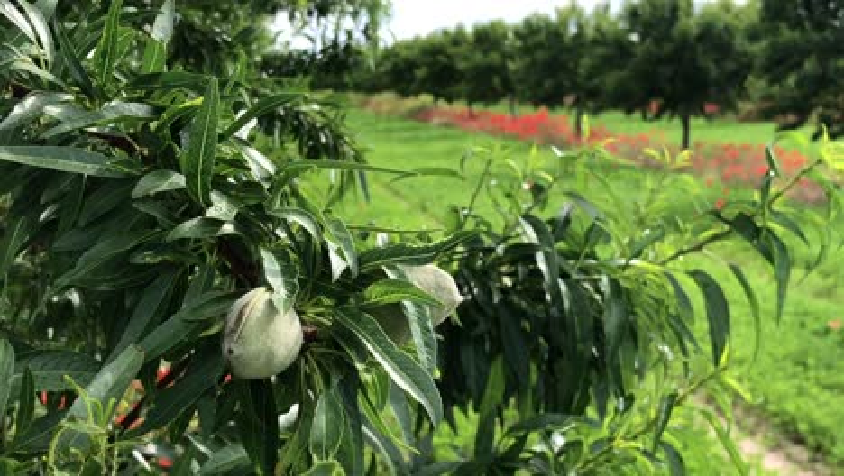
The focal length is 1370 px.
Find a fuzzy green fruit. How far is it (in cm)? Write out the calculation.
Pixel: (260, 336)
Endpoints: (260, 287), (260, 377)
Apparent size = 377 − 287 = 90 px
Actual size ≈ 4.3 cm
Distance from the camera = focal length × actual size / apparent size = 1370 × 4.3 / 90 = 65.5 cm
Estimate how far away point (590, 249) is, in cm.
106.0
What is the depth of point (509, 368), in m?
1.055
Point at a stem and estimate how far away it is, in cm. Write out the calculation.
Pixel: (477, 192)
Endpoints: (458, 229), (491, 159)
Apparent size = √((491 − 458)² + (229 − 159)²) = 77 px
Actual size ≈ 6.1 cm
Distance from the camera = focal length × actual size / apparent size = 1370 × 6.1 / 77 = 108.5 cm
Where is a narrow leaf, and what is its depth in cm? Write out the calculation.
Pixel: (202, 146)
Endpoints: (195, 199), (211, 78)
Apparent size = √((211 − 195)² + (199 − 78)²) = 122 px
Actual size ≈ 6.0 cm
Distance from the camera = focal length × actual size / apparent size = 1370 × 6.0 / 122 = 67.4 cm
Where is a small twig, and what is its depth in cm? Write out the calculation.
Pixel: (697, 246)
Endpoints: (659, 264), (731, 229)
Apparent size = √((731 − 659)² + (264 − 229)²) = 80 px
Actual size ≈ 6.2 cm
Distance from the camera = focal length × actual size / apparent size = 1370 × 6.2 / 80 = 106.2 cm
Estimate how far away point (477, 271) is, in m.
1.051
